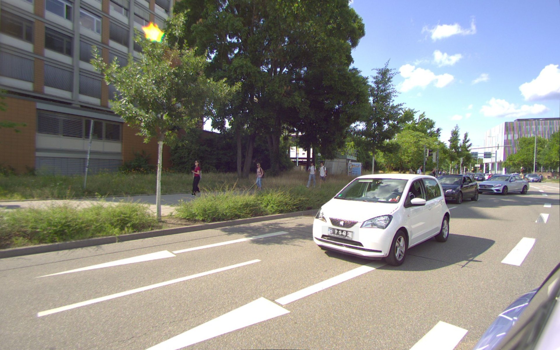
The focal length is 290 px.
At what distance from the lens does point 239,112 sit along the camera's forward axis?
659 inches

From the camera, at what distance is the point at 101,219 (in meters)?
6.40

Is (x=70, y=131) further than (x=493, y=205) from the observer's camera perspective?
Yes

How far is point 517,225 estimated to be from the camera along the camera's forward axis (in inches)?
332

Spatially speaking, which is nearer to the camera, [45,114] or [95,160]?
[45,114]

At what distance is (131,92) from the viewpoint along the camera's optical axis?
6.34m

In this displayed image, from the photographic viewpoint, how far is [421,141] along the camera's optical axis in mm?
47818

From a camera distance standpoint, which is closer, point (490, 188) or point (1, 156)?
point (1, 156)

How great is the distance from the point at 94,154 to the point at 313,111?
16.2m

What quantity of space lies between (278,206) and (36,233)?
251 inches

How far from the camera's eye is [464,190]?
14.6 meters

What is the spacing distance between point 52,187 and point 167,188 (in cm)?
456

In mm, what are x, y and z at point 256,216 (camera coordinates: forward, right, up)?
(8842, -599, -1325)

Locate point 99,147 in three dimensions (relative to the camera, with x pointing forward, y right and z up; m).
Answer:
(21.73, -13.23, 1.78)

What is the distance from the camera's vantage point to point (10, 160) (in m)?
16.9

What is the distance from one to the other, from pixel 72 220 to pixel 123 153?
19114mm

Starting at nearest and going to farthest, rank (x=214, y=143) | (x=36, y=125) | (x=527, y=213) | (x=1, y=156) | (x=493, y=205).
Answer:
1. (x=527, y=213)
2. (x=493, y=205)
3. (x=1, y=156)
4. (x=36, y=125)
5. (x=214, y=143)

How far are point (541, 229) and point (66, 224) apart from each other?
1158 centimetres

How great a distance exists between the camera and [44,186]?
12259 mm

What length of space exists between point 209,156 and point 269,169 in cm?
638

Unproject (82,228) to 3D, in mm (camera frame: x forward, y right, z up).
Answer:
(6152, -4124, -1160)

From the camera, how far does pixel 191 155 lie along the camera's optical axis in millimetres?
26442

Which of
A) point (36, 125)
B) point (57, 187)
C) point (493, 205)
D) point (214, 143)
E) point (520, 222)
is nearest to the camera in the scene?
point (520, 222)
